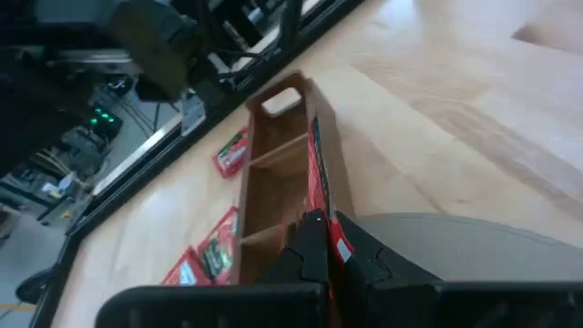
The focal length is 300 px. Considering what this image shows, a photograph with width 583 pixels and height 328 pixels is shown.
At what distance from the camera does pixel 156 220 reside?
408 millimetres

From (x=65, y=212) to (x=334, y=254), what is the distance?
15.112ft

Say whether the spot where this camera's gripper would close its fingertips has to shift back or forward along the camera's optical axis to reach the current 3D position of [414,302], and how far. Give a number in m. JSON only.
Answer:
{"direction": "back", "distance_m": 0.068}

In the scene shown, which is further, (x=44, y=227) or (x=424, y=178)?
(x=44, y=227)

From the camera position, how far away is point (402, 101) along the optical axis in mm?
270

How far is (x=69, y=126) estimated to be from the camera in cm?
16.7

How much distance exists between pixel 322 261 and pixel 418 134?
20.2 cm

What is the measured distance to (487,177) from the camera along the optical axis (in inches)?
7.40

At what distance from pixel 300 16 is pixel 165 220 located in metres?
0.342

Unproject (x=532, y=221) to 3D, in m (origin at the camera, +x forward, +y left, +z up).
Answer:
(0.161, -0.131, -0.030)

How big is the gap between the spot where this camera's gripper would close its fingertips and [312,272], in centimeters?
4.8

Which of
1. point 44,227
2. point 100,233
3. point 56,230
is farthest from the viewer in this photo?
point 44,227

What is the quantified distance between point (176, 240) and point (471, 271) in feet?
1.004

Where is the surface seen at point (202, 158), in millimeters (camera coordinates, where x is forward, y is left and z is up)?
(439, 136, 13)

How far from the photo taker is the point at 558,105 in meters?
0.188

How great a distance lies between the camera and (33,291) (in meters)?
0.460

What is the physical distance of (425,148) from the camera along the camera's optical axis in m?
0.227

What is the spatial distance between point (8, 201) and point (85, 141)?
125.6 cm

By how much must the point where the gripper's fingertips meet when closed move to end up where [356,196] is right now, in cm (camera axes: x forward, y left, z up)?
(12.9, -4.0, -0.5)

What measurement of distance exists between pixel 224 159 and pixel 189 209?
7.6 cm

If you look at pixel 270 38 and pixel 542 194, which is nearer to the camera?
pixel 542 194

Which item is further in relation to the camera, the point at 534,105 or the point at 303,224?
the point at 534,105

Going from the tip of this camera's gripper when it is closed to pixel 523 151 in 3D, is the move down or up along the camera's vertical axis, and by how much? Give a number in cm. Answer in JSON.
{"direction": "up", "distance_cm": 2.8}

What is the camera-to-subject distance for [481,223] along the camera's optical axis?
0.175 meters

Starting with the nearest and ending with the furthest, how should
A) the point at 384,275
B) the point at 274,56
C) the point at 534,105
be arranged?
the point at 384,275 < the point at 534,105 < the point at 274,56

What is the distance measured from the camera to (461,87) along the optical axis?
241mm

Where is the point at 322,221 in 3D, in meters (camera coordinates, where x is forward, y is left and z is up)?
(0.093, -0.009, -0.017)
